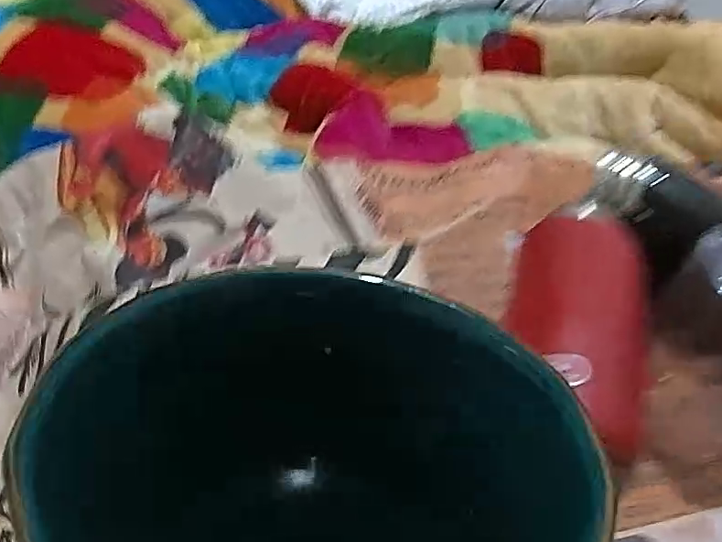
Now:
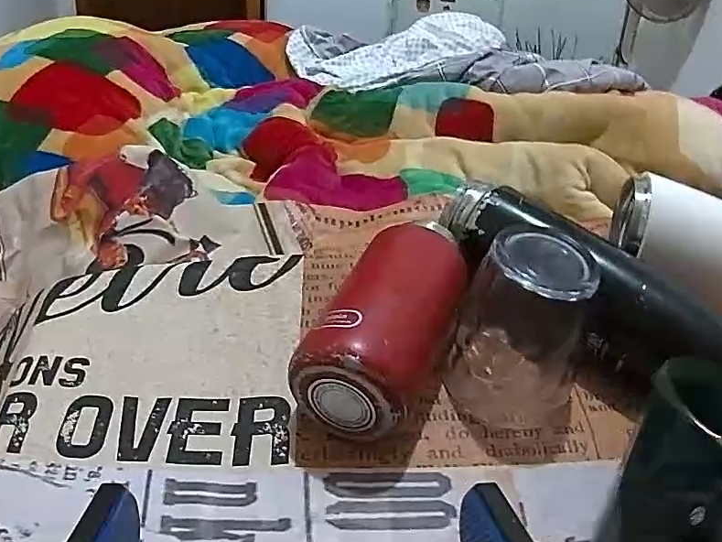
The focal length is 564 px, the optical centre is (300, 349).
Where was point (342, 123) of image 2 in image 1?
[377, 62]
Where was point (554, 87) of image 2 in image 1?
[600, 16]
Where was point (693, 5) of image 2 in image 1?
out of view
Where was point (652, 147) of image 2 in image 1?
[715, 82]
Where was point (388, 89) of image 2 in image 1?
[419, 23]
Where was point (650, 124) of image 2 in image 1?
[710, 57]
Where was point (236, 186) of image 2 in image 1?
[271, 143]
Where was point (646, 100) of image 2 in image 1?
[702, 30]
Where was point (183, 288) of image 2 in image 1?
hidden
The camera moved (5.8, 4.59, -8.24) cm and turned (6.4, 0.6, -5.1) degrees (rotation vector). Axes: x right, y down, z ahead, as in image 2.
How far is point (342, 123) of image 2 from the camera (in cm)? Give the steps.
Match in image 1: (377, 62)
Lens distortion: too large to triangulate
Estimated depth ≈ 75.1 cm
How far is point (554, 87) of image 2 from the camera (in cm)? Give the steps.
Match in image 1: (600, 16)
Lens distortion: too large to triangulate
Estimated depth ≈ 71.3 cm
